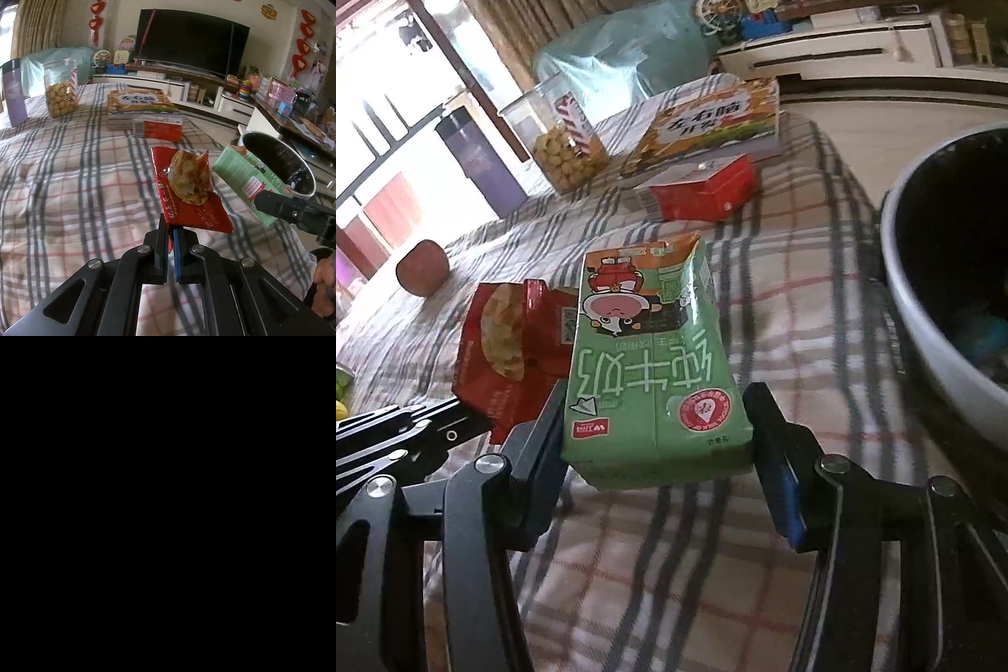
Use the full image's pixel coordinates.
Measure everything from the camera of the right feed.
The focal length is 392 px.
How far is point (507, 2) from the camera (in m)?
1.82
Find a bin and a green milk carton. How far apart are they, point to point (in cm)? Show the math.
Bin: pixel (924, 335), depth: about 11.0 cm
Green milk carton: pixel (651, 361), depth: about 10.4 cm
Gap across the image: about 9.2 cm
Depth gap = 11.0 - 10.4 = 0.6 cm
Total distance = sqrt(gap across the image^2 + depth gap^2) = sqrt(9.2^2 + 0.6^2) = 9.2 cm
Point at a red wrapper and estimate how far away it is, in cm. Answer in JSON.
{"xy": [514, 354], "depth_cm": 15.1}
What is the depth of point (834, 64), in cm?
130.4
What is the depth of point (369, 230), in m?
2.53
